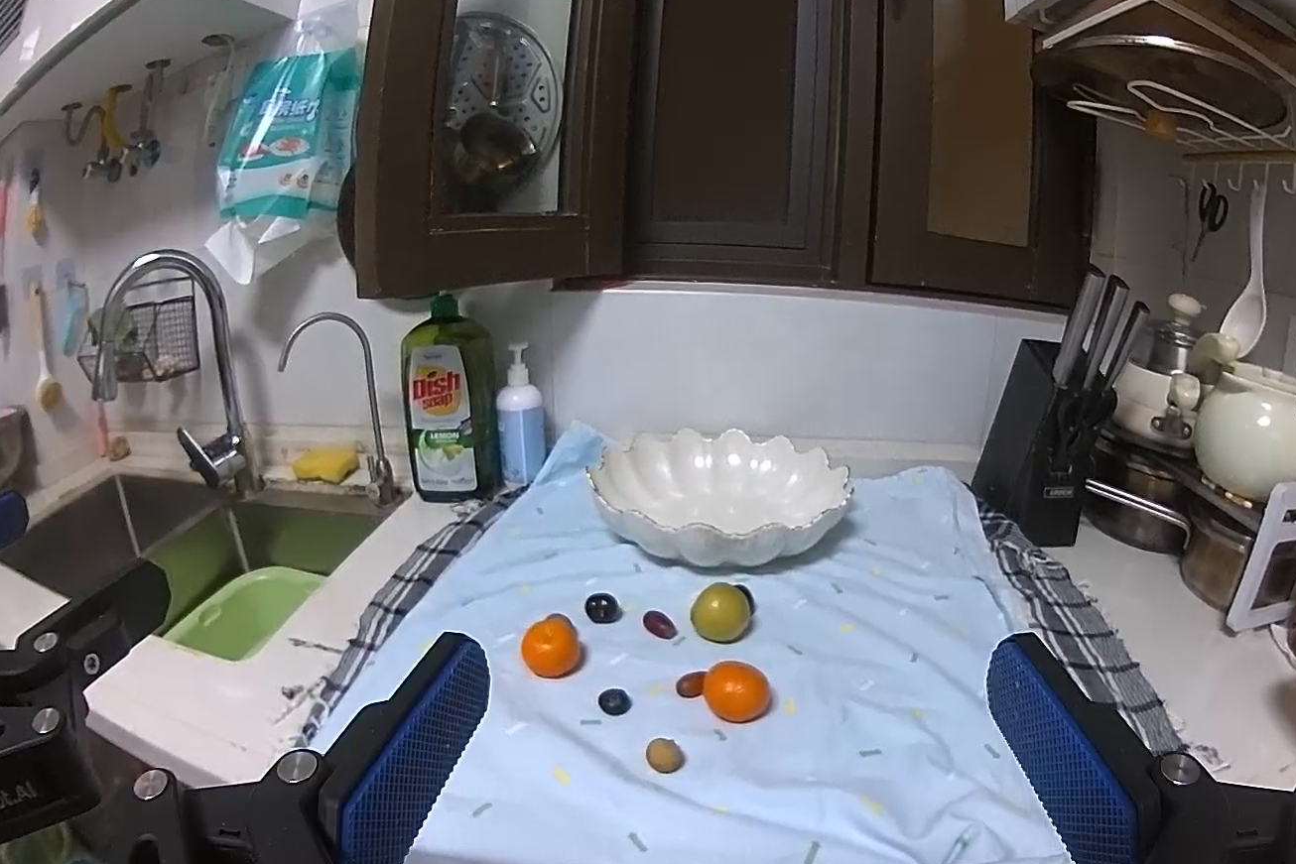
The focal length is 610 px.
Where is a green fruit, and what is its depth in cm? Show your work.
Position in the image: (722, 612)
Endpoints: (690, 613), (753, 613)
Span in the image = 753 − 690 = 63 px
Real span ≈ 5.1 cm
Depth = focal length × real span ÷ span in the image = 610 × 5.1 ÷ 63 = 49.4 cm
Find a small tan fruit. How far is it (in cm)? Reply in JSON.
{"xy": [663, 756], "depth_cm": 34.7}
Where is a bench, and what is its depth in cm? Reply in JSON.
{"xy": [1217, 694], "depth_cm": 38.6}
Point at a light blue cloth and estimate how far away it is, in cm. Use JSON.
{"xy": [730, 843], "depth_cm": 29.2}
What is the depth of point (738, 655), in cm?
46.5
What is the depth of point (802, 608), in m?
0.529
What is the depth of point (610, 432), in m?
0.798
